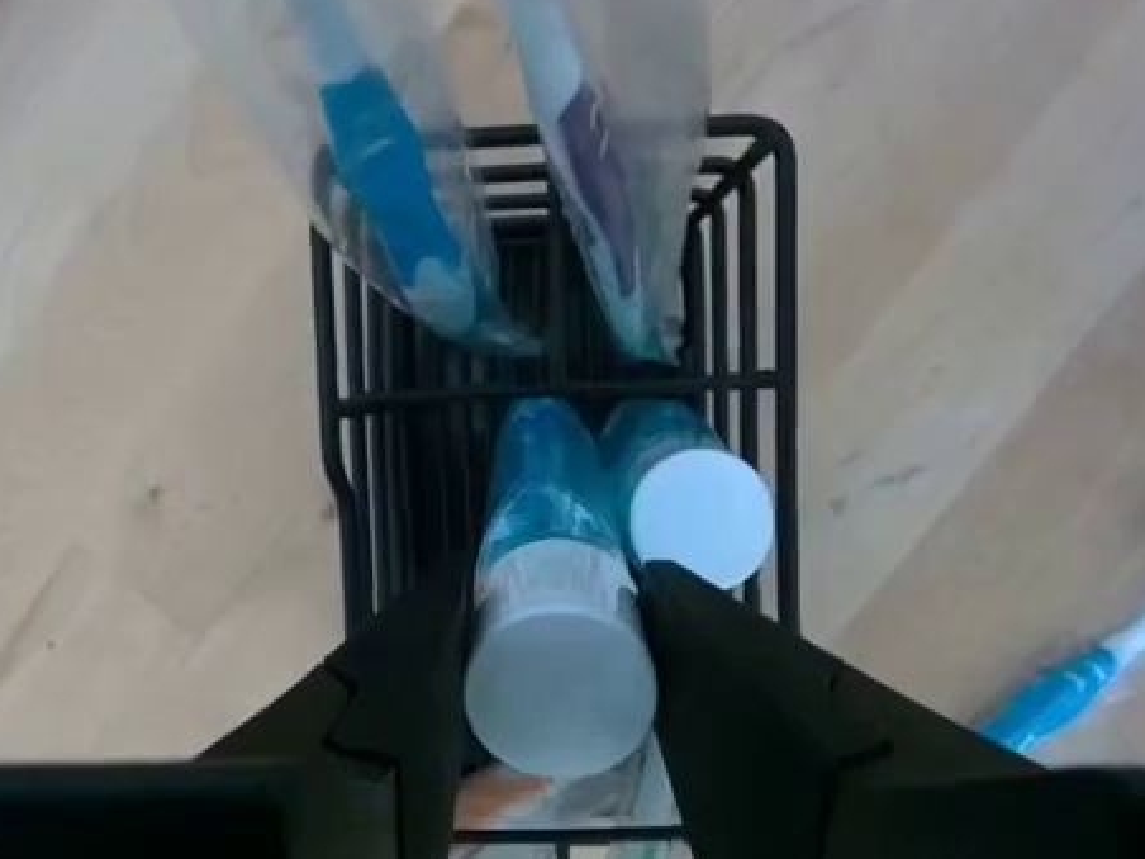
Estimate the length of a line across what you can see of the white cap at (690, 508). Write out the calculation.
Actual span ≈ 2.1 cm
Opposite edges: (633, 490), (770, 535)
Span in the image = sqrt((770 - 633)^2 + (535 - 490)^2) = 144 px
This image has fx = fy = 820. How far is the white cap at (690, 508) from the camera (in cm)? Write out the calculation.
Distance from the camera = focal length * actual span / span in the image = 820 * 2.1 / 144 = 12.0 cm
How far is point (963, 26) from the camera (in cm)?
21.0
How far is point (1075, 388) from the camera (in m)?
0.215
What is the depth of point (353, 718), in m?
0.065
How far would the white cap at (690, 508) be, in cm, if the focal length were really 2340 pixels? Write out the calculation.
Distance from the camera = focal length * actual span / span in the image = 2340 * 2.1 / 144 = 34.1 cm
